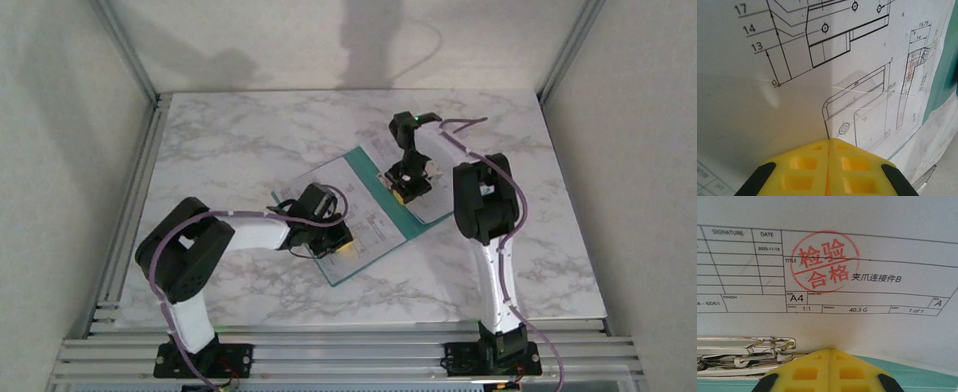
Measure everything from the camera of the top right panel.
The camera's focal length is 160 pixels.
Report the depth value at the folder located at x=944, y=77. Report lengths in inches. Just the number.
7.2
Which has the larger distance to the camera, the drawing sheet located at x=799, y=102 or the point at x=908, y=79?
point at x=908, y=79
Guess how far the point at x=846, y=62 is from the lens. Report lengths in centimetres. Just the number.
7.8
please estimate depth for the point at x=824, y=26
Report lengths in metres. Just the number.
0.062
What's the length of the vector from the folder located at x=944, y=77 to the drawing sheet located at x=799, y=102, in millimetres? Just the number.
186
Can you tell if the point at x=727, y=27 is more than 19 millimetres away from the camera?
Yes.
